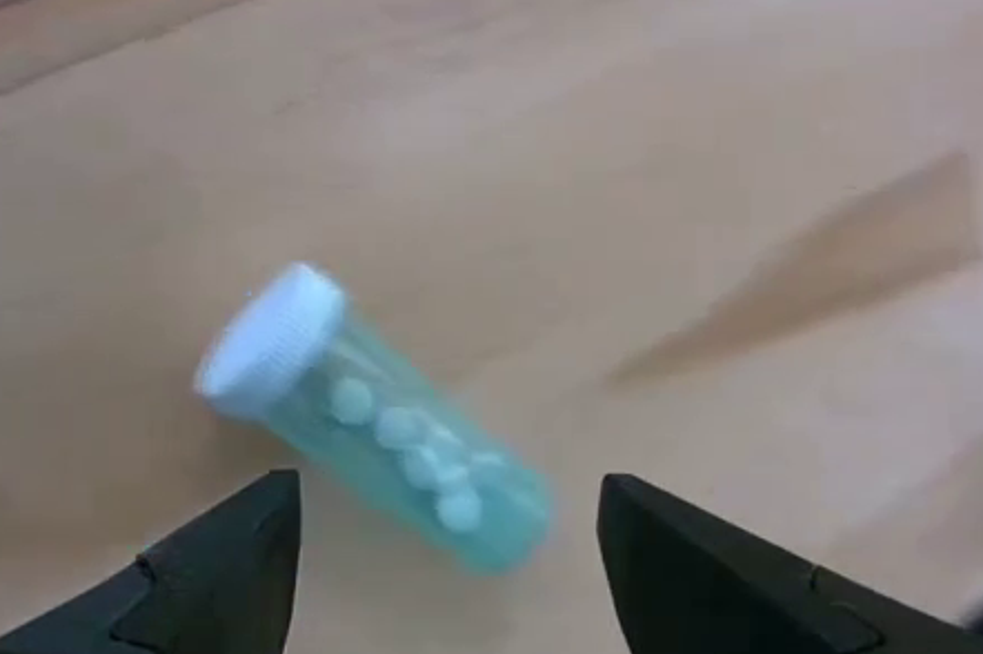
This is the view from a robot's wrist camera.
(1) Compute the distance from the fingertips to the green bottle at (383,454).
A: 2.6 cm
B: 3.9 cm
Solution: A
